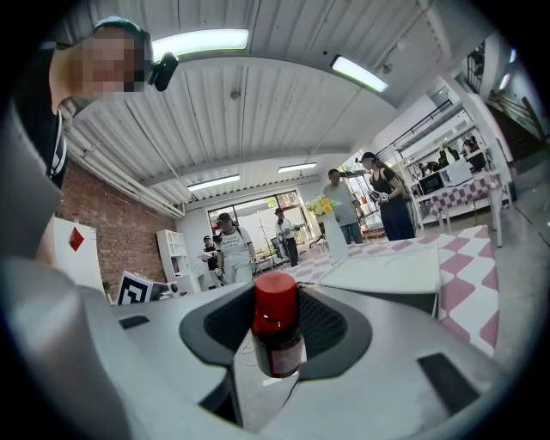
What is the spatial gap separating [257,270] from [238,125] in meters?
3.850

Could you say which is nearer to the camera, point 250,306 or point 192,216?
point 250,306

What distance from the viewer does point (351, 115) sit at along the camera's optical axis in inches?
86.38

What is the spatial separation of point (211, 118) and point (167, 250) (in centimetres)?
294.0

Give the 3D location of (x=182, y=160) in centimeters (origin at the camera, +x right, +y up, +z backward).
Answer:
(-184.2, 113.7, -214.0)

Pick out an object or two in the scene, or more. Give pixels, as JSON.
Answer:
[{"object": "small dark bottle", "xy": [275, 338]}]

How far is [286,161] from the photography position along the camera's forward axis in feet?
11.854

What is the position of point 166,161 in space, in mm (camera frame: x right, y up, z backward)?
(-1870, 967, -1739)

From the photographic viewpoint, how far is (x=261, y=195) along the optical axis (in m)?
4.675

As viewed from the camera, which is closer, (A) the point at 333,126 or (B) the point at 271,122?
(B) the point at 271,122

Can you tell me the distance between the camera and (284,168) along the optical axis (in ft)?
10.302

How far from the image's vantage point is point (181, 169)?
7.636ft

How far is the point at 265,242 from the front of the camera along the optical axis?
4537mm

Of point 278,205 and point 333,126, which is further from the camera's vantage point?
point 278,205

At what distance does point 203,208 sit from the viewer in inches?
165.48

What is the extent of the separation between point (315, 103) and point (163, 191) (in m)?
3.997

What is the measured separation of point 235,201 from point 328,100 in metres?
3.943

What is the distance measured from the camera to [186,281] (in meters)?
2.467
